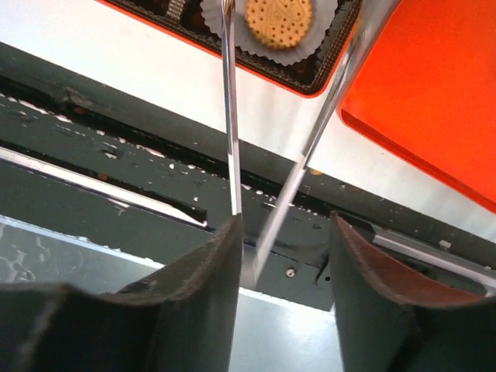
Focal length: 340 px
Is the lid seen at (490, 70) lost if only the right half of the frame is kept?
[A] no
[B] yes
[A]
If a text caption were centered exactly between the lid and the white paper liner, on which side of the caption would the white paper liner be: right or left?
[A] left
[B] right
[A]
